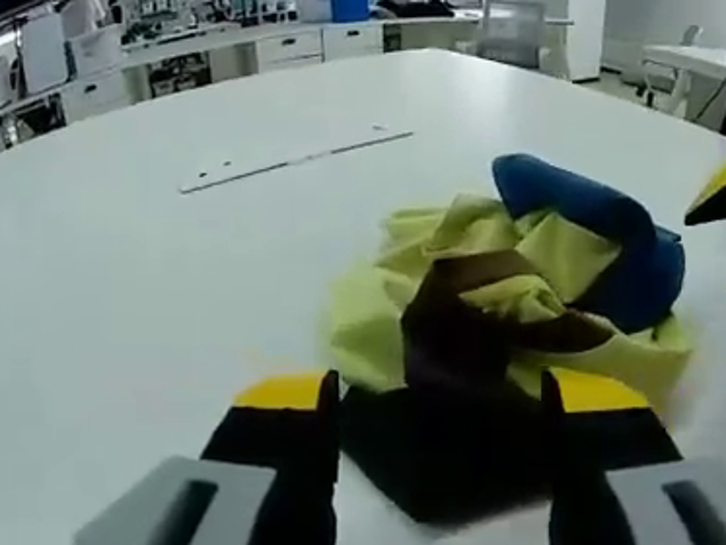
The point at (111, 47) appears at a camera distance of 163 cm.
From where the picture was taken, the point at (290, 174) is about 42 cm away.
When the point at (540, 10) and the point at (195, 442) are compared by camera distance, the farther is the point at (540, 10).
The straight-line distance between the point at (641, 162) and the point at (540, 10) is 260 cm.
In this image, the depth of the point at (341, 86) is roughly 72 cm.
